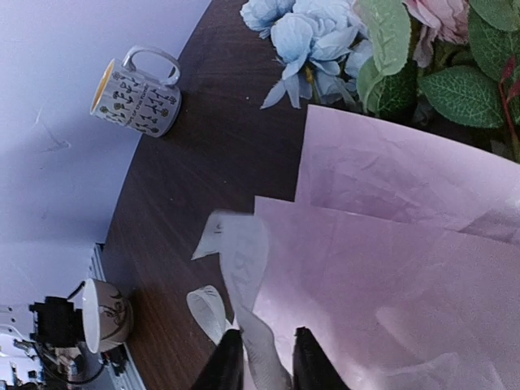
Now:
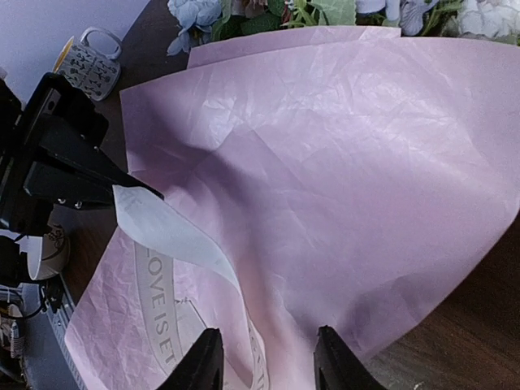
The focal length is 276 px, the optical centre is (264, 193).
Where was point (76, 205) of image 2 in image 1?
moved
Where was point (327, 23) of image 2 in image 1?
out of view
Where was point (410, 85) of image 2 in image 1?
out of view
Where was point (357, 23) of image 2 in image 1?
out of view
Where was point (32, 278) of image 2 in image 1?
[92, 349]
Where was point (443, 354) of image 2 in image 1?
out of view
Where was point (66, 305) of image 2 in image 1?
[130, 374]
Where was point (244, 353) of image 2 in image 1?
out of view
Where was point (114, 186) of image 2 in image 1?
moved
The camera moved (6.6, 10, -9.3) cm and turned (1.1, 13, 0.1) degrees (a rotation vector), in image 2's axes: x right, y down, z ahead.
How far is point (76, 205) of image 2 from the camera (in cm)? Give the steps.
In image 1: it moved, so can't triangulate
Estimated depth ≈ 15.6 cm
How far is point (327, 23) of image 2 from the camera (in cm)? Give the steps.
In image 1: out of view, so can't triangulate
Estimated depth ≈ 12.4 cm
